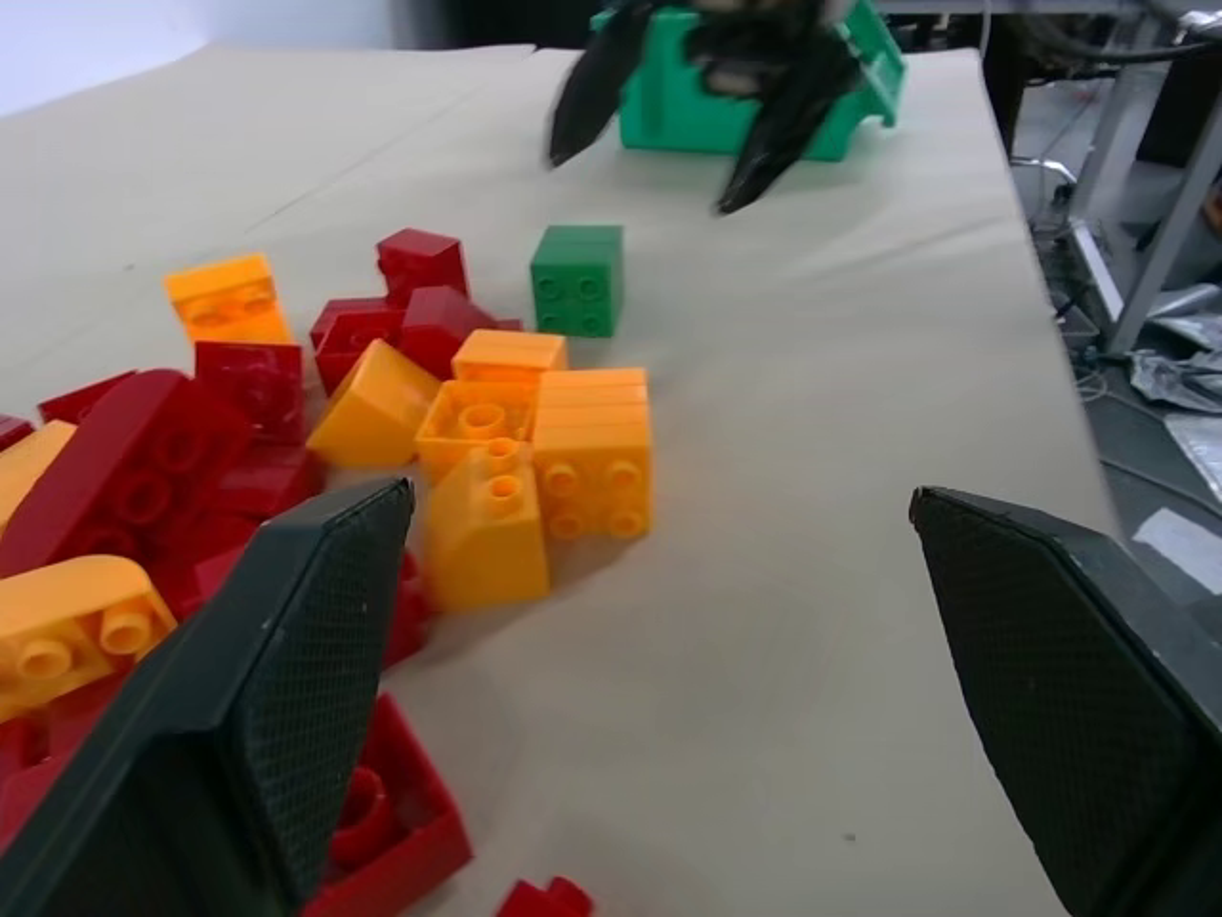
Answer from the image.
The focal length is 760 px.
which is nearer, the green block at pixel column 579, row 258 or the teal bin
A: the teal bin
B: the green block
B: the green block

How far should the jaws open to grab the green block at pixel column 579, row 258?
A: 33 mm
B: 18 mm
A: 33 mm

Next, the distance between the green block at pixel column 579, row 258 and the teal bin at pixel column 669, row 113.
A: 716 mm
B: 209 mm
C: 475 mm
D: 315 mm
B: 209 mm

